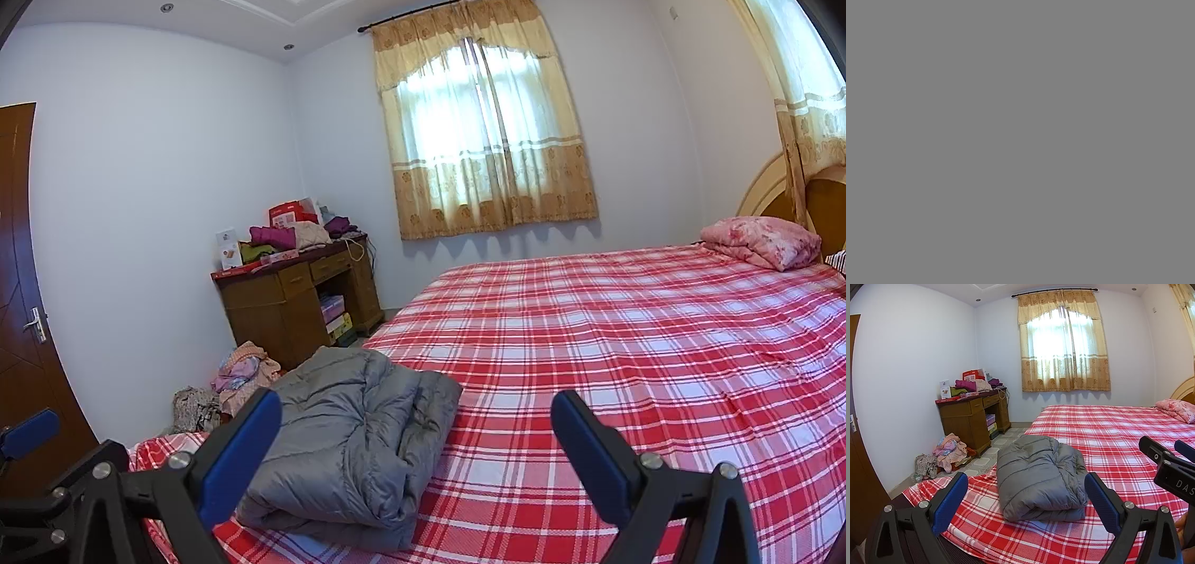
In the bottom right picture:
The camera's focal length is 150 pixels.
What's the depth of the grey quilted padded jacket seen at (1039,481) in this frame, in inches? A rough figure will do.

I'd estimate 12 inches.

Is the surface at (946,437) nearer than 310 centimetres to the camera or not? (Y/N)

Y.

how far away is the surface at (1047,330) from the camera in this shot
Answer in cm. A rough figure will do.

Close to 210 centimetres.

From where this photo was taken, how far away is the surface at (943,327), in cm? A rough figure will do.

169 centimetres.

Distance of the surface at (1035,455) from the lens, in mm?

It's about 401 millimetres away.

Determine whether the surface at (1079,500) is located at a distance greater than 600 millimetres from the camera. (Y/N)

N.

